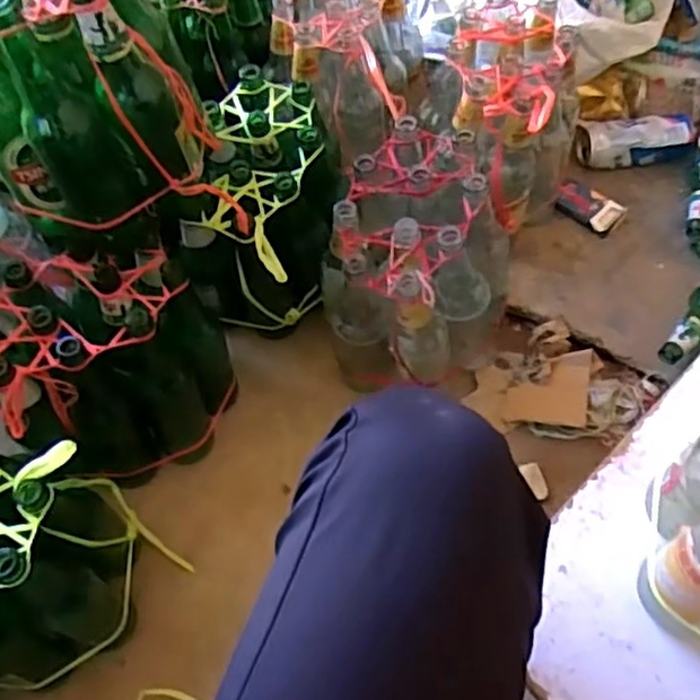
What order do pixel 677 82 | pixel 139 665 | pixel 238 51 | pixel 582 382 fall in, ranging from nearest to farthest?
pixel 139 665
pixel 582 382
pixel 238 51
pixel 677 82

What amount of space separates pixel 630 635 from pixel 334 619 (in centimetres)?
32.0

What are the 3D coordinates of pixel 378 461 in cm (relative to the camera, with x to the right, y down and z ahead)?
(1.5, 5.9, 38.6)

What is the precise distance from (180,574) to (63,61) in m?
0.547

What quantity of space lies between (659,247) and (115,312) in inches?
29.94

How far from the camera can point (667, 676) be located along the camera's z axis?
0.553 metres

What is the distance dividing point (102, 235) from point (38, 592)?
334 mm

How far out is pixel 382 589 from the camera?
36.5 centimetres

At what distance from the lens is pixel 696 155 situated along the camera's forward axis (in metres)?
1.090

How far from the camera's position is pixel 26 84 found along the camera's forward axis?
1.947 feet

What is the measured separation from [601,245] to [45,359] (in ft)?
2.464

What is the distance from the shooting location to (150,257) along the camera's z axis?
30.68 inches

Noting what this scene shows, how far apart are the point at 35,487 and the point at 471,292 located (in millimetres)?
487

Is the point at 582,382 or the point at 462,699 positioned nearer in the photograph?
the point at 462,699

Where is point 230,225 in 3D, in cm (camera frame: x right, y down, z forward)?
(-13.0, -13.6, 79.3)

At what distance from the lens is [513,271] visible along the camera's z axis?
102.1 cm

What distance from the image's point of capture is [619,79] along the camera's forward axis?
1.136 meters

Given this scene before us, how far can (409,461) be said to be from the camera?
38.0 centimetres

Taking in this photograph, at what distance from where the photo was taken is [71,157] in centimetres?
64.8

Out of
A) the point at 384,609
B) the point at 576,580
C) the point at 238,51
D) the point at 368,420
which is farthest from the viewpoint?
the point at 238,51

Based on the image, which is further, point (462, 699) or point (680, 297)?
point (680, 297)

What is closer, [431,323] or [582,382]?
[431,323]

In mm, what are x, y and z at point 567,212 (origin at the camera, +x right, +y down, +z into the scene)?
(313, -197, 1047)
